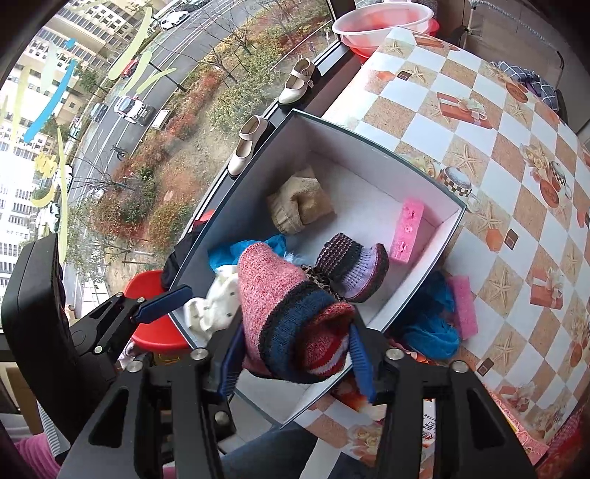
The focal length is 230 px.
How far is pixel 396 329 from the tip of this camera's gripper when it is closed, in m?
0.133

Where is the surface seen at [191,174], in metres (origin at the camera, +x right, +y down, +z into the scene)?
(-0.865, -0.635, 1.636)

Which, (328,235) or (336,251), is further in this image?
(328,235)

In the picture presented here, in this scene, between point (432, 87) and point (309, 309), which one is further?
point (432, 87)

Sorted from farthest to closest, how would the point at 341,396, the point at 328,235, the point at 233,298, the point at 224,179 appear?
the point at 224,179 → the point at 328,235 → the point at 341,396 → the point at 233,298

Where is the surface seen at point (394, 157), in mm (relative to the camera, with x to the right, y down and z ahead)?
(88, -86, 181)

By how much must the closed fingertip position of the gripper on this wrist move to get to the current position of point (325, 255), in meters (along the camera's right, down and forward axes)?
(0.028, -0.033, 0.108)

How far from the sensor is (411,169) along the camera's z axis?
6.94 inches

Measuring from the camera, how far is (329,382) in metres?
0.188

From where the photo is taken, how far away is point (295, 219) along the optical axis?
0.258 m

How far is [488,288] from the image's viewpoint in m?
0.213

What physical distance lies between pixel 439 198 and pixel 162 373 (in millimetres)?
237

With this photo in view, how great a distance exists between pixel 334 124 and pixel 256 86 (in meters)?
1.939

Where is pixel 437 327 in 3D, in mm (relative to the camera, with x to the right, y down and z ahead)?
(146, 78, 194)

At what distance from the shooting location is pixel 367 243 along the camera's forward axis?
270mm

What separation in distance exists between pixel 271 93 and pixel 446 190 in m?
1.855

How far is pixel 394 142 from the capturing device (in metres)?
0.271

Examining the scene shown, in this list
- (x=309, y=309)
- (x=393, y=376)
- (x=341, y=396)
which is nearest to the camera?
(x=393, y=376)

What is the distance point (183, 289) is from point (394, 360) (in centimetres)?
17.6

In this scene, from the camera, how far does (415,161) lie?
26.0cm

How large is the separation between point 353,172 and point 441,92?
225mm

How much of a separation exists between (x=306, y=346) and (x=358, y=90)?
1.243 ft

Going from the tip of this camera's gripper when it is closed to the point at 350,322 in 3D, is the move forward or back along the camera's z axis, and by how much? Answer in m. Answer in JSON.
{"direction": "back", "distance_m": 0.030}

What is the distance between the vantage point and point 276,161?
253 millimetres

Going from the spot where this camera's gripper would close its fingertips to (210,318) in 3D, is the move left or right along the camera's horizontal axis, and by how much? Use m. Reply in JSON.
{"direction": "left", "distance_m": 0.058}

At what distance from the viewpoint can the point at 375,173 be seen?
0.788ft

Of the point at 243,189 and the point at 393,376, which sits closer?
the point at 393,376
